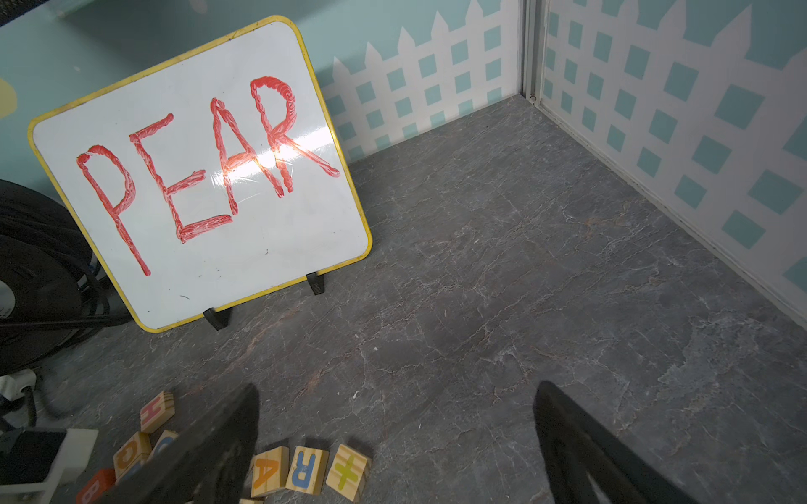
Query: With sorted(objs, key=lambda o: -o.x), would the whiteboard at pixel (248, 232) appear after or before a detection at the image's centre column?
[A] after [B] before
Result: [A]
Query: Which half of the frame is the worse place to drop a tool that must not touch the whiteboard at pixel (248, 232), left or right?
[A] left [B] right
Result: [A]
